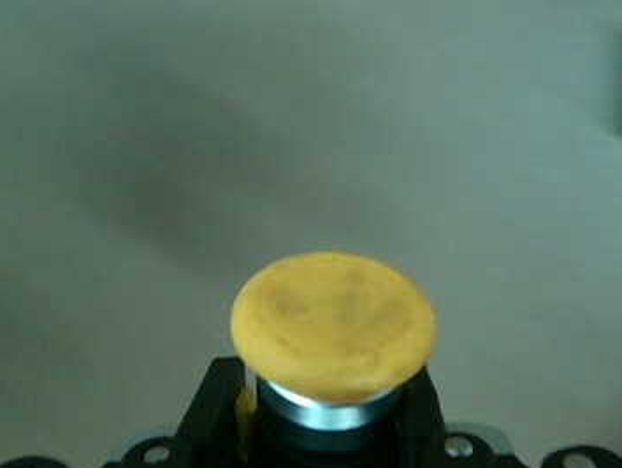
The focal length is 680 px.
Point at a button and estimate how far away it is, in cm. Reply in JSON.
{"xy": [332, 328], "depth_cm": 13.0}
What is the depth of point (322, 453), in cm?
12.9
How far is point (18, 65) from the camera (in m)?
0.34
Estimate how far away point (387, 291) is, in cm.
14.0
